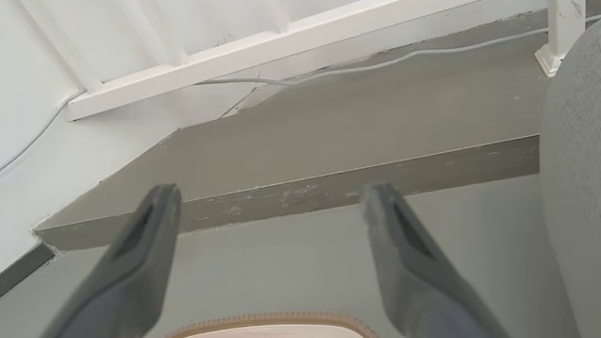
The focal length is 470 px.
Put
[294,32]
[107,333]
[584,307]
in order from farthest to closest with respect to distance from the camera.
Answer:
[294,32]
[584,307]
[107,333]

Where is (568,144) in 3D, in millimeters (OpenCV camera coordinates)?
(216, -20, 390)

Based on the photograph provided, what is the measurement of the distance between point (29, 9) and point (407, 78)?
0.682 m

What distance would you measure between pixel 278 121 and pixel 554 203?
562 millimetres

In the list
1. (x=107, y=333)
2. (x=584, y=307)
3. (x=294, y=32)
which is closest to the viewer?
(x=107, y=333)

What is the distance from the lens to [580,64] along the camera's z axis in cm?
39.0

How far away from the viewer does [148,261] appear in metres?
0.085

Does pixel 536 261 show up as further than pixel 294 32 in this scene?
No

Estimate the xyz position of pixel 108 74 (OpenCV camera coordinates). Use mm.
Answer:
(-386, -192, 900)

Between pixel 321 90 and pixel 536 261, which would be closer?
pixel 536 261

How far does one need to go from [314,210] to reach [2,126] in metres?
0.606

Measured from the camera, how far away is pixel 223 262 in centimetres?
78.3

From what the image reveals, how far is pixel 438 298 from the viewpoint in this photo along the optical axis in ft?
0.263

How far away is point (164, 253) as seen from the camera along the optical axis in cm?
9.2

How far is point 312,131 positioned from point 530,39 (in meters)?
0.403

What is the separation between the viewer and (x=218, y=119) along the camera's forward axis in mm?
1015

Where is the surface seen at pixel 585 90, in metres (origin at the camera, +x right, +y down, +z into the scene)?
(0.220, -0.061, 0.373)

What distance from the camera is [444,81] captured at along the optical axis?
824mm

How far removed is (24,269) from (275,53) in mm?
708

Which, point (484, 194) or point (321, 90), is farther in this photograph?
point (321, 90)

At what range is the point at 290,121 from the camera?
35.58 inches

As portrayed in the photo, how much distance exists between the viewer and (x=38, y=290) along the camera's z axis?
2.965ft

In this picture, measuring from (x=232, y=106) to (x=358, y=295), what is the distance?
23.39 inches
